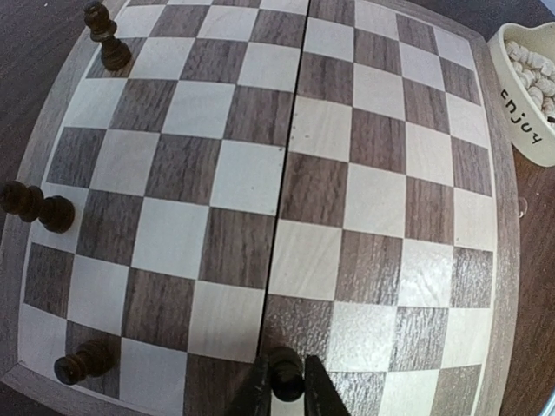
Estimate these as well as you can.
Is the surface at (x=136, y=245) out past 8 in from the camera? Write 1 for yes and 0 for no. 0
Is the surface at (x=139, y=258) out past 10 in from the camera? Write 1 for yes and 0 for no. 0
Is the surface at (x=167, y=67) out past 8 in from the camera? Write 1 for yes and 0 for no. 0
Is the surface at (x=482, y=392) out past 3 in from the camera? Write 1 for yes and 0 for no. 1
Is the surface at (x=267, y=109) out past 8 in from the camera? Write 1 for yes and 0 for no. 0
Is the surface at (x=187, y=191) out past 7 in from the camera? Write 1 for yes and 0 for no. 0
